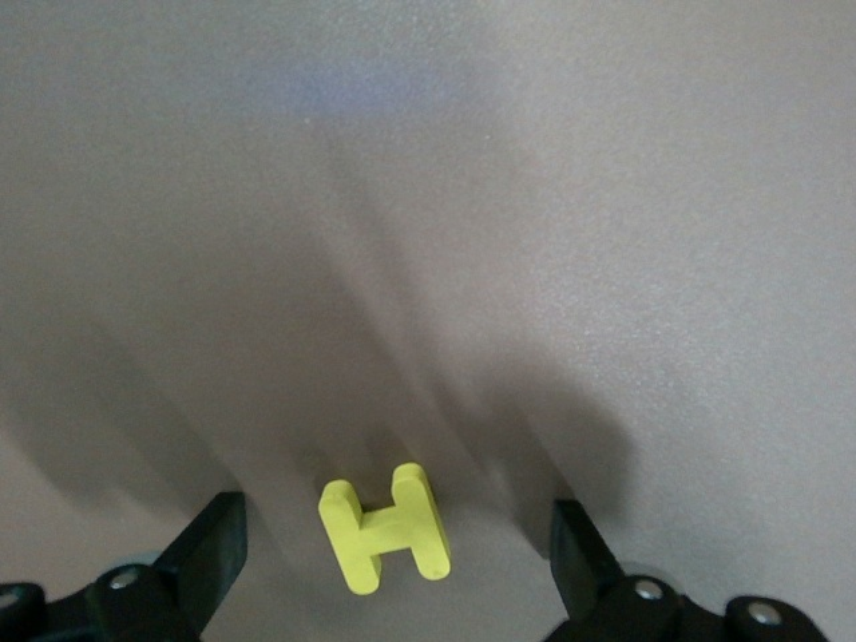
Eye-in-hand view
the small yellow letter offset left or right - Left: 0.3 in
